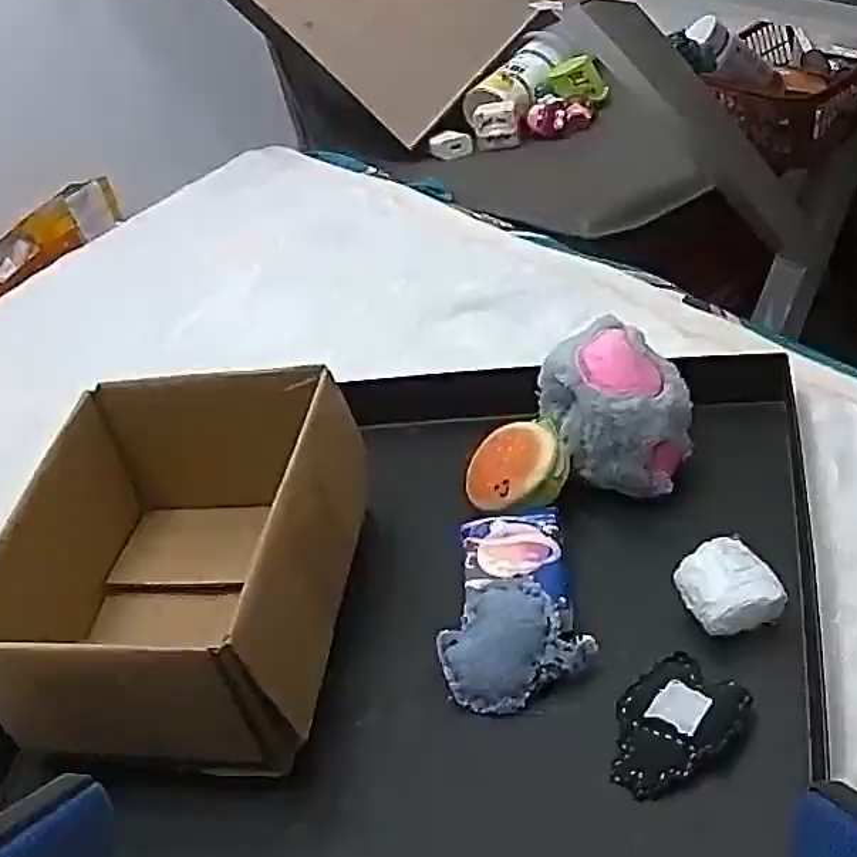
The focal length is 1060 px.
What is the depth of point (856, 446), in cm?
55.9
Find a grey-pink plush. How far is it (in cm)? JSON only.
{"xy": [617, 408], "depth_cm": 53.9}
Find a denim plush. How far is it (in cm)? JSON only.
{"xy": [503, 654], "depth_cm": 48.9}
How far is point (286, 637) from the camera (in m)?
0.47
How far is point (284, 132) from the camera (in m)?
2.12
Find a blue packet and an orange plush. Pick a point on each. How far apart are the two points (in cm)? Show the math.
Blue packet: pixel (515, 554), depth: about 53.6 cm
Orange plush: pixel (518, 465), depth: about 56.4 cm
Difference across the image: about 4.7 cm
Depth difference = 56.4 - 53.6 = 2.8 cm
Distance = sqrt(difference across the image^2 + depth difference^2) = sqrt(4.7^2 + 2.8^2) = 5.5 cm
